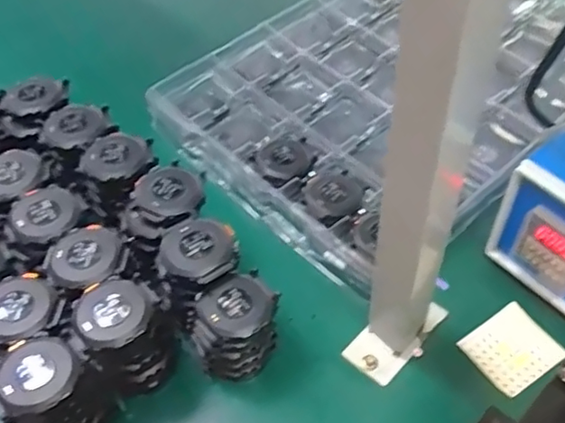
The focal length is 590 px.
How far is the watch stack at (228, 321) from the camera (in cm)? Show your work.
Edges: (234, 273), (234, 382)
True size ≈ 7.5 cm
Size in the image = 382 - 273 = 109 px
Distance = focal length · true size / size in the image = 590 · 7.5 / 109 = 40.6 cm
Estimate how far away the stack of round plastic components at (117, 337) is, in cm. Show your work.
Edges: (95, 285), (164, 381)
True size ≈ 7.8 cm
Size in the image = √((164 - 95)² + (381 - 285)²) = 118 px
Distance = focal length · true size / size in the image = 590 · 7.8 / 118 = 39.0 cm
